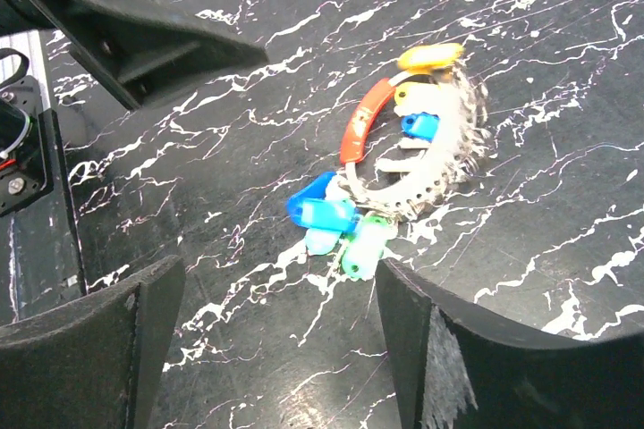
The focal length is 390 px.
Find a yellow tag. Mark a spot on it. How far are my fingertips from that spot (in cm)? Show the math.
Where the fingertips would meet: at (278, 264), depth ≈ 14.9 cm
Yellow tag: at (427, 57), depth ≈ 29.8 cm
Forward = object depth − fingertip depth = 29.8 − 14.9 = 14.9 cm
Right of the fingertips ≈ 10.8 cm
Down from the fingertips ≈ -14.2 cm
Total distance = √(forward² + right² + down²) = √(14.9² + 10.8² + (-14.2)²) = 23.2 cm
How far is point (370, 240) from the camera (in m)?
0.289
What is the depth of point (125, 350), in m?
0.097
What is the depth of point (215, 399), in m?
0.275
